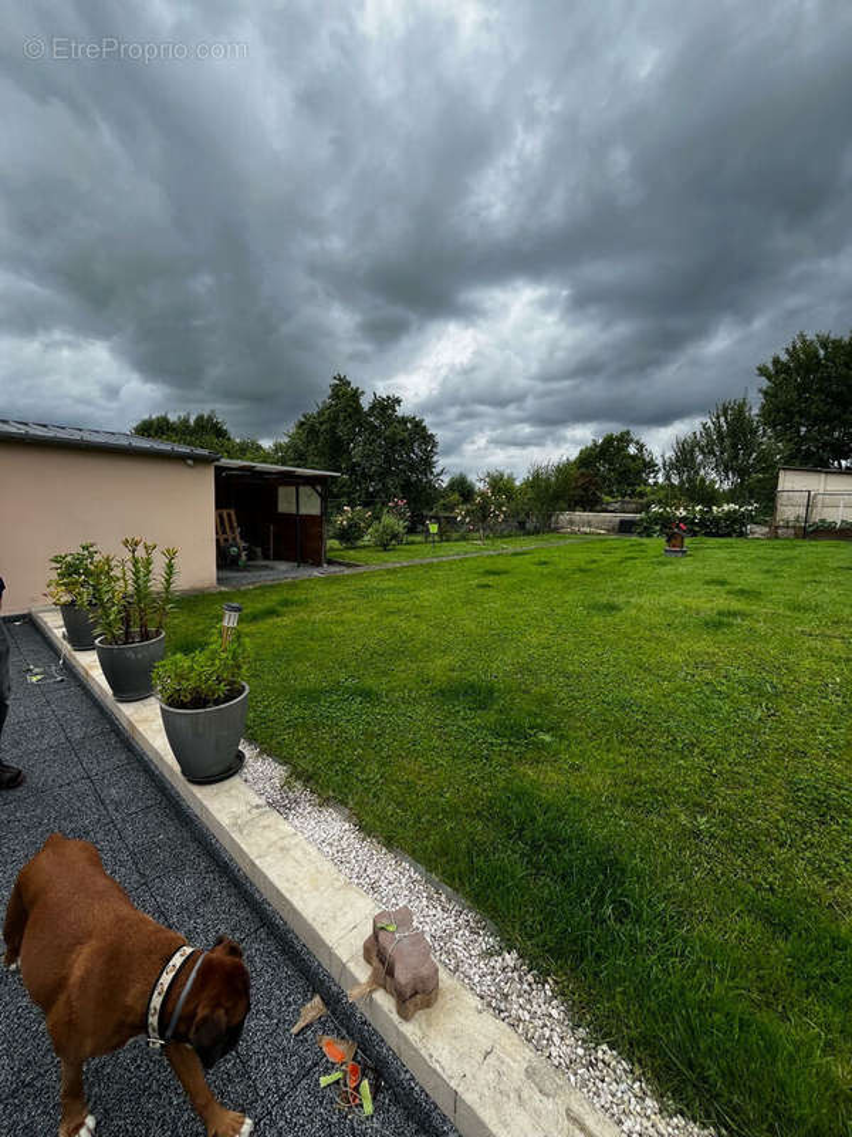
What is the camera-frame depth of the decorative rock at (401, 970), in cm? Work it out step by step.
Opposite edges: (377, 913), (430, 1007)
Real span across the view: about 29.4 cm
Span in the image = sqrt((430 - 377)^2 + (1007 - 913)^2) = 108 px
Focal length: about 440 px
Distance from the camera = focal length * real span / span in the image = 440 * 29.4 / 108 = 119.8 cm
